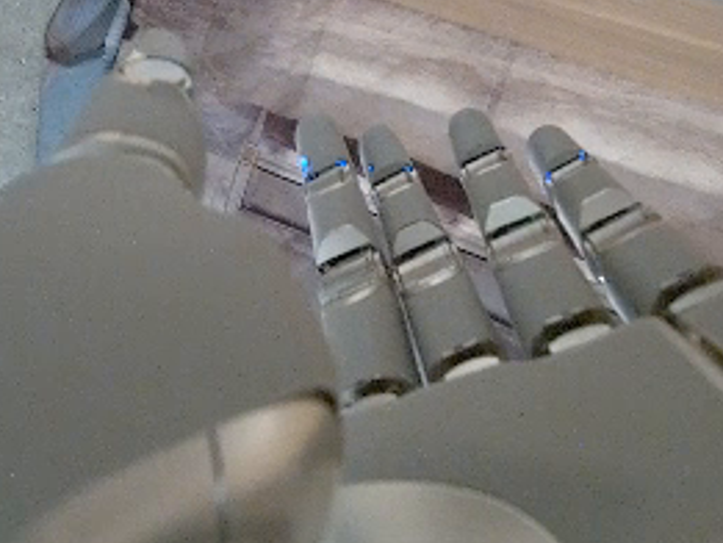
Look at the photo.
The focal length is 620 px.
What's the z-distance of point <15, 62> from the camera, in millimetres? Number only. 875
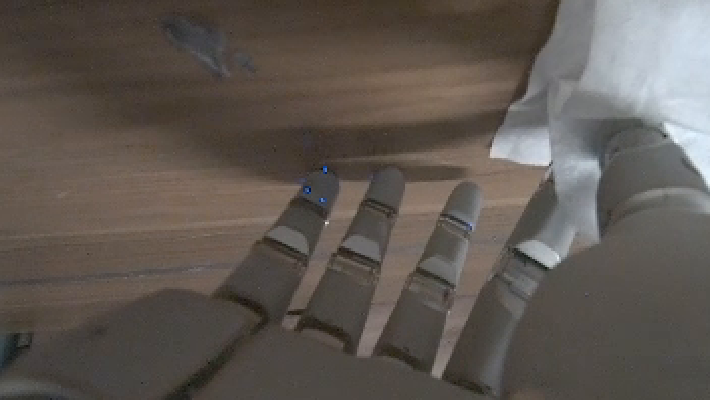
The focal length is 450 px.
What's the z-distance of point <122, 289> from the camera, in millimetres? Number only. 353
